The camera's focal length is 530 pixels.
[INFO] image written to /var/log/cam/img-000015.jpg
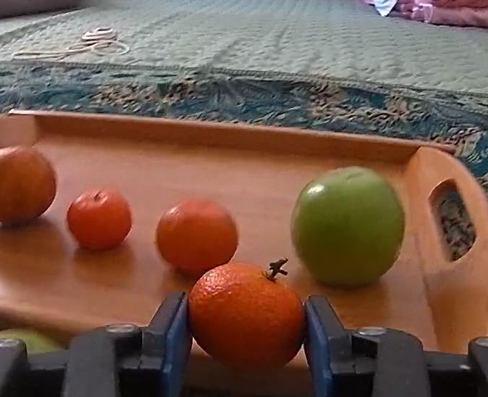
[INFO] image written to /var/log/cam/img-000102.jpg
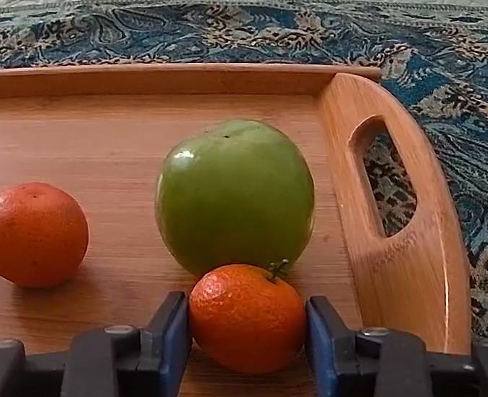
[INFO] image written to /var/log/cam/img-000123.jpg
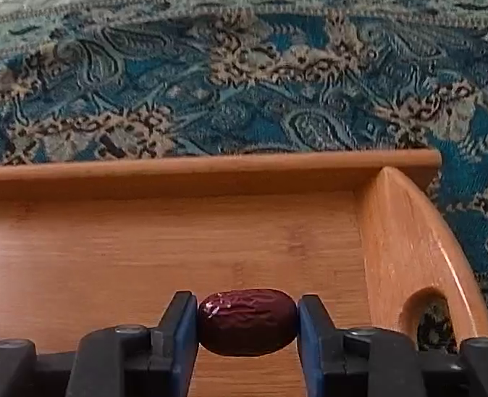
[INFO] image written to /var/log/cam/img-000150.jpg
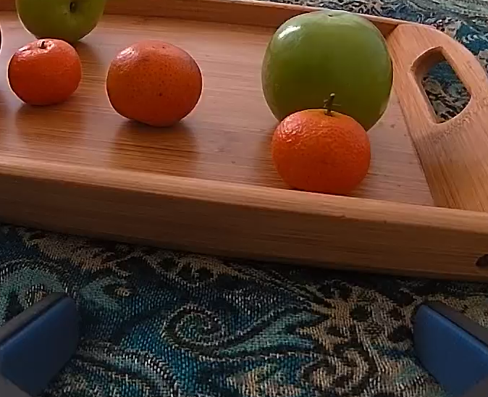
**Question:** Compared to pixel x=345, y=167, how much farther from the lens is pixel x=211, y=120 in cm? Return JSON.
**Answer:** {"result_cm": 5.9}

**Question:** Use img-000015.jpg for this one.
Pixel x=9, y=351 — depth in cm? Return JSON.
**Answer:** {"result_cm": 8.4}

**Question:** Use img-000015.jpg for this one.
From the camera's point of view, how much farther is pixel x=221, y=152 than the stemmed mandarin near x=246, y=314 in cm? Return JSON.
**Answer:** {"result_cm": 29.7}

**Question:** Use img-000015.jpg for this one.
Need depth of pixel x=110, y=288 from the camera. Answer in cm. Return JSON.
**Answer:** {"result_cm": 26.8}

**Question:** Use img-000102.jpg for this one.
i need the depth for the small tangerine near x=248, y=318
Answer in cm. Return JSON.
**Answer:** {"result_cm": 12.9}

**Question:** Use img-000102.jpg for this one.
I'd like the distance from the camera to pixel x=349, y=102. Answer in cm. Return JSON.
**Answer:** {"result_cm": 29.2}

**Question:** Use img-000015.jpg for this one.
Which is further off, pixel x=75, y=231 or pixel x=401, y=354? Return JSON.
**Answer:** {"result": "pixel x=75, y=231"}

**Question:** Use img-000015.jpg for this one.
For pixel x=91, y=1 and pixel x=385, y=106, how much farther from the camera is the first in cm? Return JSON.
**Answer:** {"result_cm": 91.3}

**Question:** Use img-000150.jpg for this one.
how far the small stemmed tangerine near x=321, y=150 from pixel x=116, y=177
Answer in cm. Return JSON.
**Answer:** {"result_cm": 7.2}

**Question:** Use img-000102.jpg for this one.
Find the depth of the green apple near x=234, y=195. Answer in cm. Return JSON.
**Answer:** {"result_cm": 17.5}

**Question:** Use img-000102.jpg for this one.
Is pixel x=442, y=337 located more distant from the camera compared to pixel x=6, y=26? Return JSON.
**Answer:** {"result": false}

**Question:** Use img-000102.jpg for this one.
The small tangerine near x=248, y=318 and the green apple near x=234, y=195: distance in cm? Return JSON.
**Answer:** {"result_cm": 5.5}

